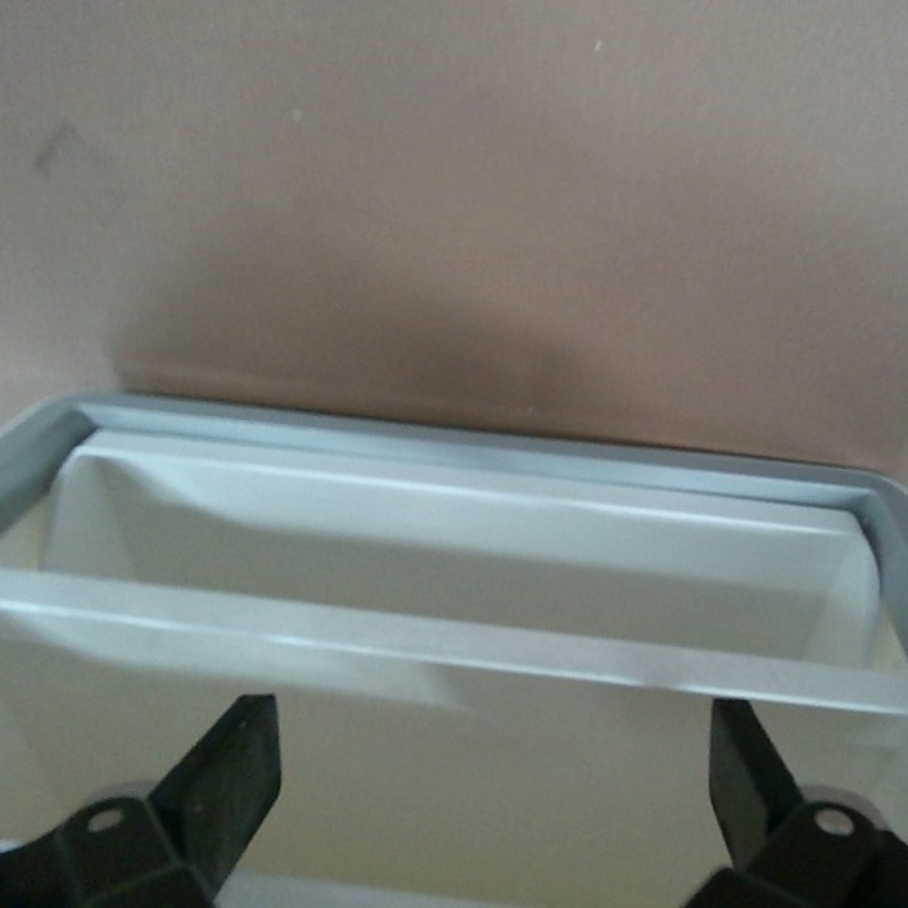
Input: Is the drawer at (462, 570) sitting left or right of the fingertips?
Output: left
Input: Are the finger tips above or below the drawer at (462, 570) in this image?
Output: below
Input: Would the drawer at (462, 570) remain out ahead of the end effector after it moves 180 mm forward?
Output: no
